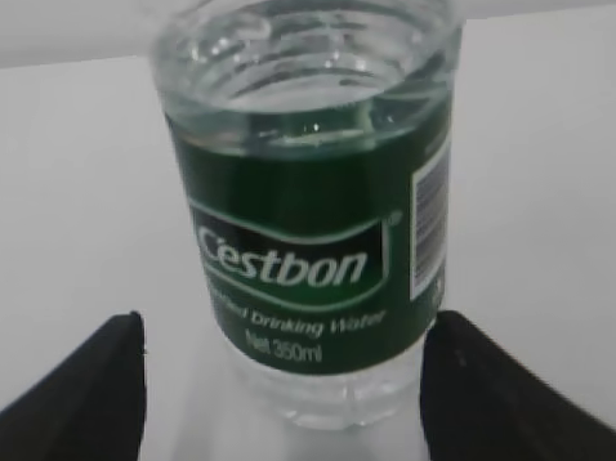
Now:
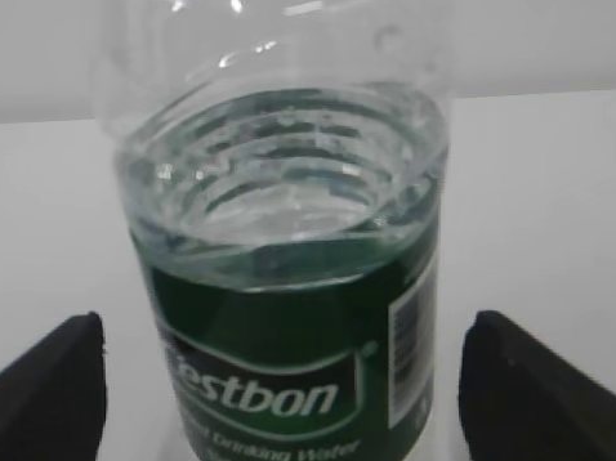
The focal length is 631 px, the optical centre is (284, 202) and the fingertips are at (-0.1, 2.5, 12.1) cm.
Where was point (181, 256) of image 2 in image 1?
[215, 129]
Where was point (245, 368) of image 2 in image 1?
[282, 241]
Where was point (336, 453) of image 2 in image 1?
[365, 323]
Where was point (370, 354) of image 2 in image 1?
[395, 223]
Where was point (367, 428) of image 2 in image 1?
[392, 297]
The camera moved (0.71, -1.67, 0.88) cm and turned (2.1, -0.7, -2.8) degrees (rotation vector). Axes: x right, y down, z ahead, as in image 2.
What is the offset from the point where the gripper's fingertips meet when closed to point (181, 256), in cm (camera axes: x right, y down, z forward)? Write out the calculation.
Match in image 1: (215, 129)
Lens distortion: small
With the camera's turn undone = (215, 129) rotated by (-2.1, 0.7, 2.8) degrees = (226, 149)
Shift in y = 149 - 256 = -107 px
Pixels from centre = 149 - 202 = -53 px
Depth = (focal length * move down - pixels from centre * move ahead) / shift = (631 * (-1.67) - (-53) * 0.88) / (-107) = (-1053.77 - (-46.64)) / (-107) = -1007.13 / (-107) = 9.4 cm
Right of the camera = (x - centre x) * depth / focal length = (181 - 284) * 9.4 / 631 = -1.5 cm
Down from the camera = (y - centre y) * depth / focal length = (256 - 202) * 9.4 / 631 = 0.8 cm
Offset = (right, down, depth) - fingertips = (-1.5, 0.8, 9.4) - (-0.1, 2.5, 12.1) = (-1.4, -1.7, -2.7) cm
Between the fingers? no
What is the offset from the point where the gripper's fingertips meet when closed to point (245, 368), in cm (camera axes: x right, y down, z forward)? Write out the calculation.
Match in image 1: (282, 241)
Lens distortion: small
With the camera's turn undone = (282, 241) rotated by (-2.1, 0.7, 2.8) degrees = (287, 264)
Shift in y = 264 - 368 = -104 px
Pixels from centre = 264 - 202 = 62 px
Depth = (focal length * move down - pixels from centre * move ahead) / shift = (631 * (-1.67) - 62 * 0.88) / (-104) = (-1053.77 - 54.56) / (-104) = -1108.33 / (-104) = 10.7 cm
Right of the camera = (x - centre x) * depth / focal length = (245 - 284) * 10.7 / 631 = -0.7 cm
Down from the camera = (y - centre y) * depth / focal length = (368 - 202) * 10.7 / 631 = 2.8 cm
Offset = (right, down, depth) - fingertips = (-0.7, 2.8, 10.7) - (-0.1, 2.5, 12.1) = (-0.6, 0.3, -1.4) cm
Between the fingers? yes
